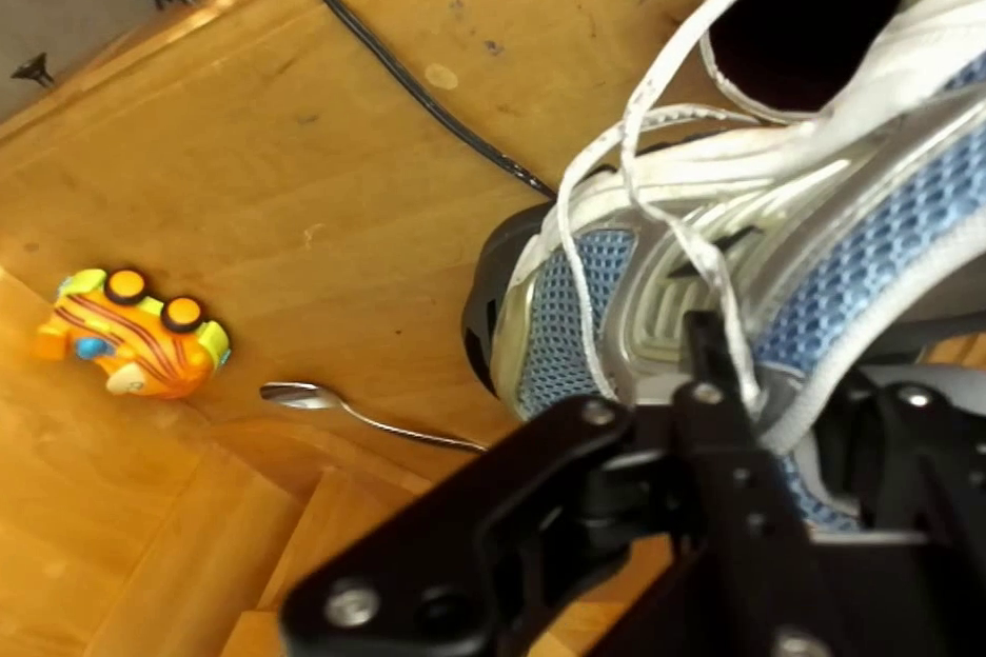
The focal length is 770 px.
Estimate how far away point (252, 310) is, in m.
0.59
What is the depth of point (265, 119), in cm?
44.4
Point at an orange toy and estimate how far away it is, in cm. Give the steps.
Position in the image: (141, 331)
Edges: (109, 391), (156, 297)
Size in pixels = √((156 - 109)² + (391 - 297)²) = 105 px
Physical size ≈ 7.8 cm
Depth = focal length · physical size / size in pixels = 770 · 7.8 / 105 = 57.2 cm
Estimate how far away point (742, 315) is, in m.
0.16
